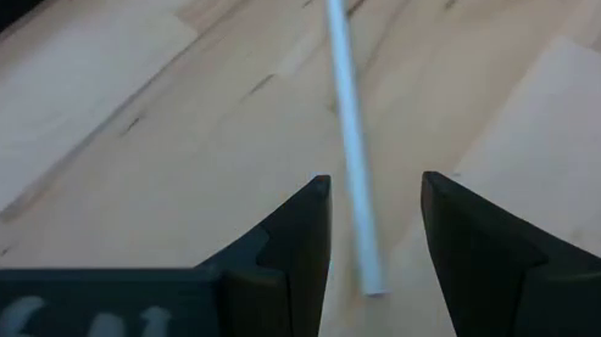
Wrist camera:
Counting only the direction the gripper points, the white pencil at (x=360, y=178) is ahead of the jaw tips by 3.6 centimeters.
The sideways correction needed to align the end effector with the white pencil is 0.2 centimeters to the left.
